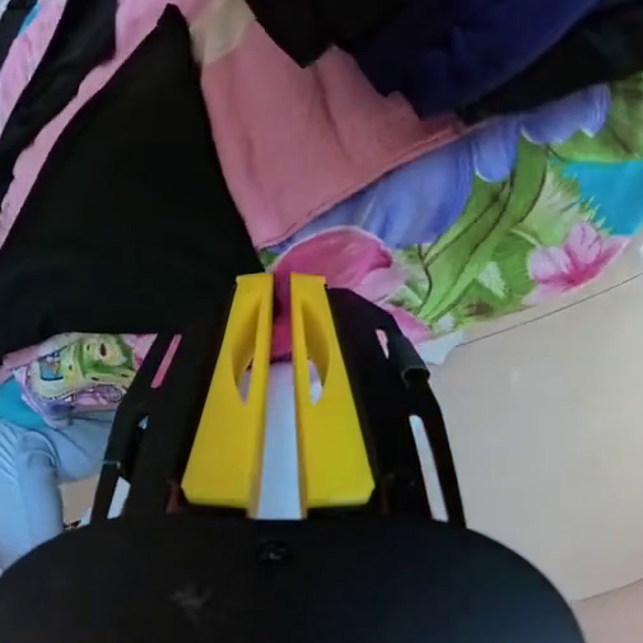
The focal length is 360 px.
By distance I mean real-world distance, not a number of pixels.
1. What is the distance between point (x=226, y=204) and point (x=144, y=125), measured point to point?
Roughly 95 mm in a straight line.
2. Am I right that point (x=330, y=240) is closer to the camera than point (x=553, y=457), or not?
yes
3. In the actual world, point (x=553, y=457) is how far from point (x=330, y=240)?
Looks like 586 mm.
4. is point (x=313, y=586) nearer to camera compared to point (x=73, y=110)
yes
